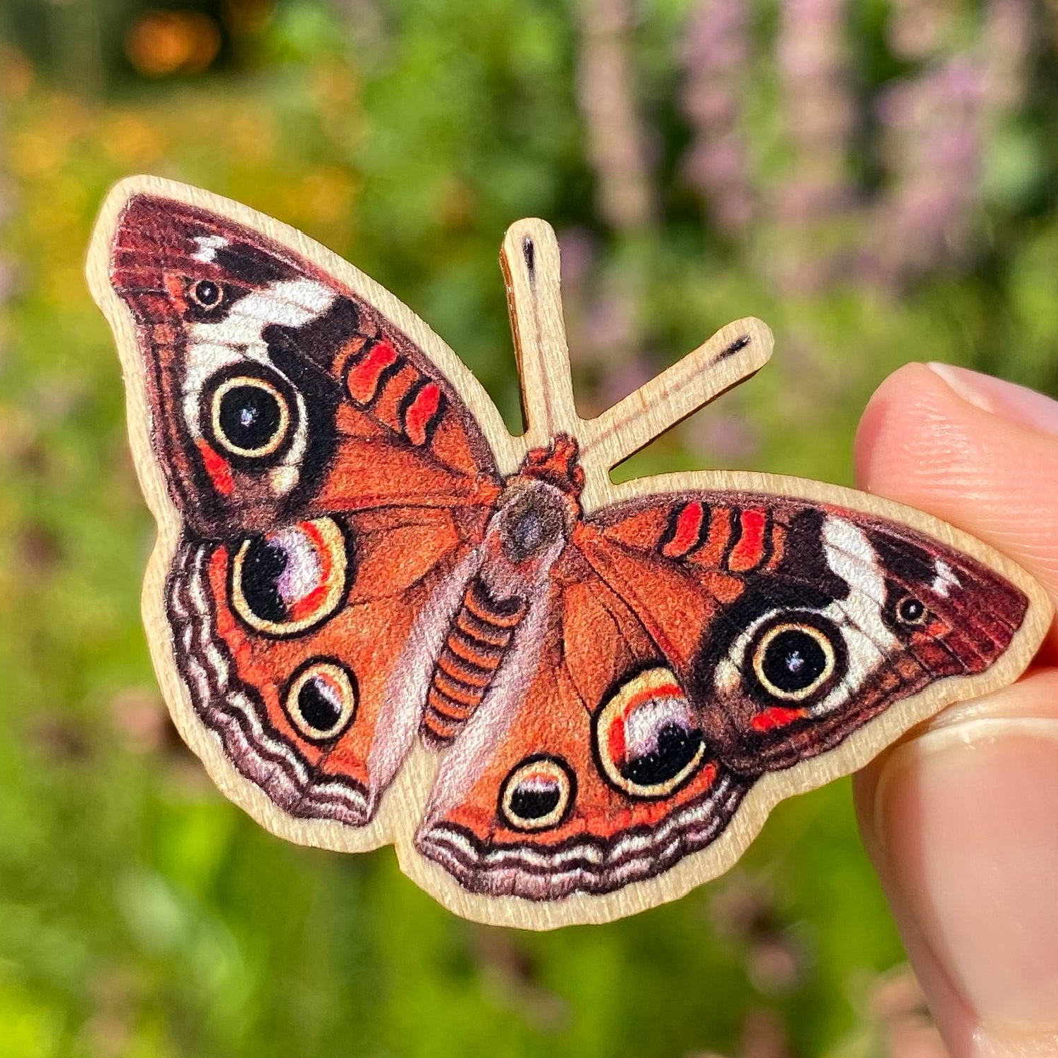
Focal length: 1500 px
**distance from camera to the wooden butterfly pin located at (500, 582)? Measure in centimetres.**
6.9 centimetres

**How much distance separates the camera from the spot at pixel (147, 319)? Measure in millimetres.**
67 millimetres

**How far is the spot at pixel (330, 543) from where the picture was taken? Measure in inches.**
2.7 inches

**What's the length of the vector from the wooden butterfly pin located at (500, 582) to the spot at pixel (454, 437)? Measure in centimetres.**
0.7 centimetres

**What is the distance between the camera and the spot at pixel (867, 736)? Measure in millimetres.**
67 millimetres

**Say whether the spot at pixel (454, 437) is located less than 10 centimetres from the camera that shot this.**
Yes

